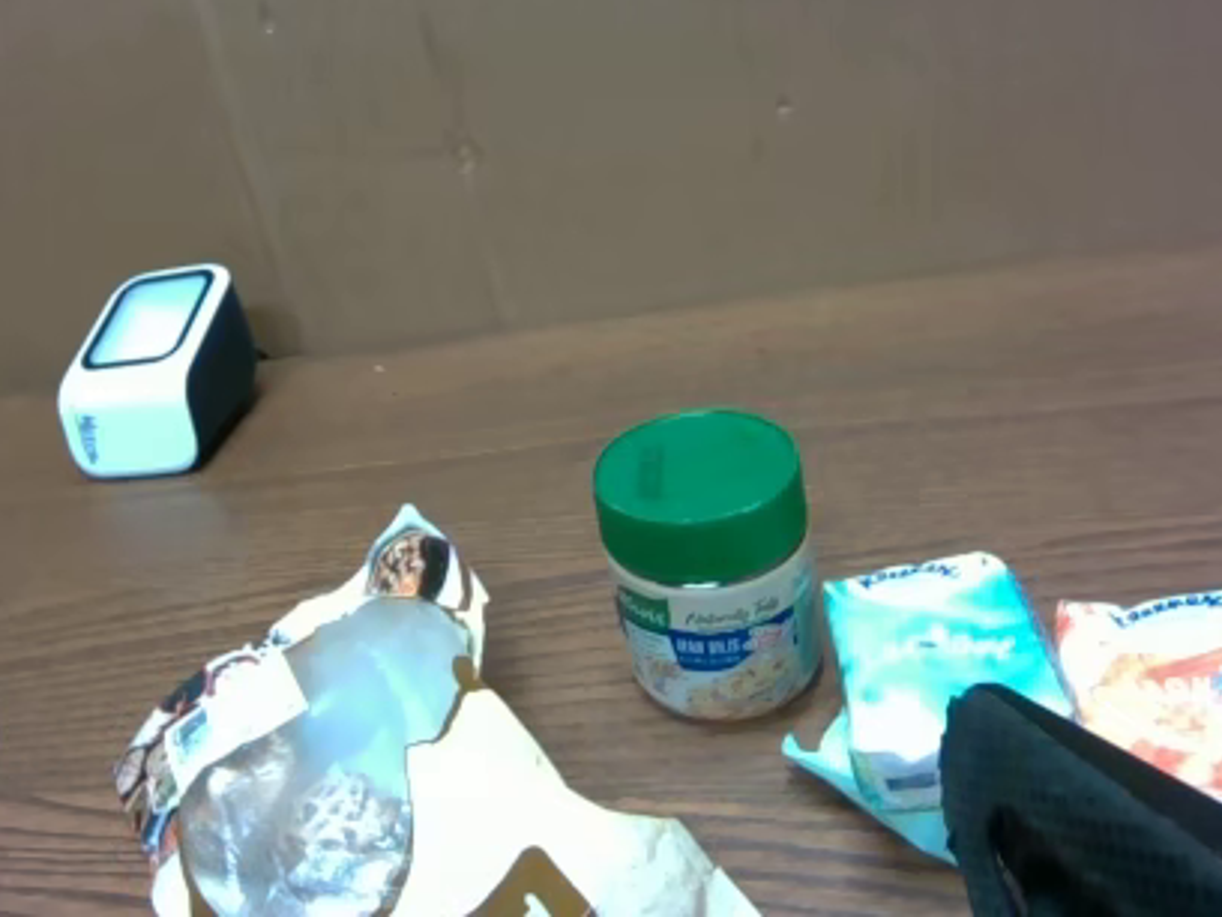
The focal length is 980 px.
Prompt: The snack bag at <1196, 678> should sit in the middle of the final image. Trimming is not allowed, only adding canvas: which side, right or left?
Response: right

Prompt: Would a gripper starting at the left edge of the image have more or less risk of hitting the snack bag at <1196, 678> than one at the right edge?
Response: less

